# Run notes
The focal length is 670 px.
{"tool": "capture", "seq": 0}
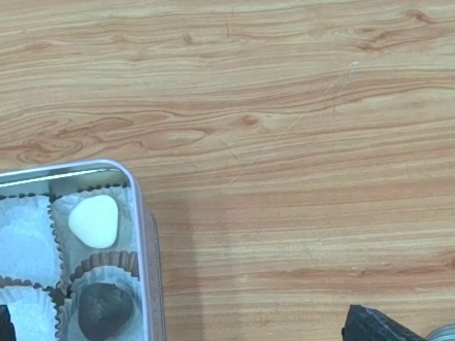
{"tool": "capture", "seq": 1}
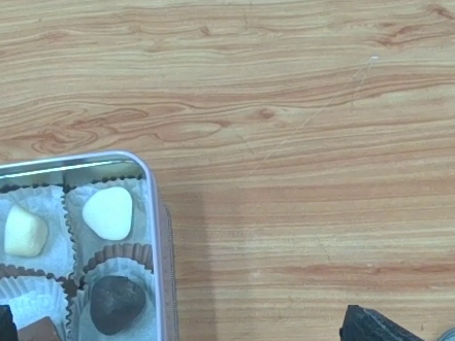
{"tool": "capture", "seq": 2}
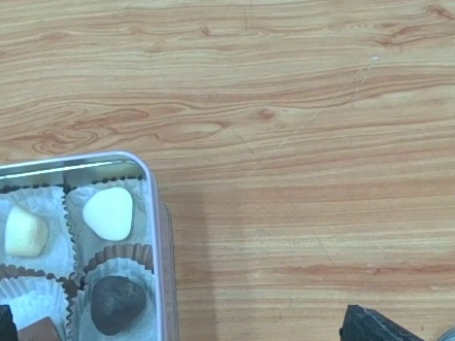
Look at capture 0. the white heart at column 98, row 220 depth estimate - 397mm
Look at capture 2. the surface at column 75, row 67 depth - 485mm
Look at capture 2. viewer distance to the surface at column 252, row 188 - 425mm
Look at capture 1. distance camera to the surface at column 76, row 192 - 404mm
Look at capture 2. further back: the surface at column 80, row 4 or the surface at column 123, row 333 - the surface at column 80, row 4
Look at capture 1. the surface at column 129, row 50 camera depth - 486mm
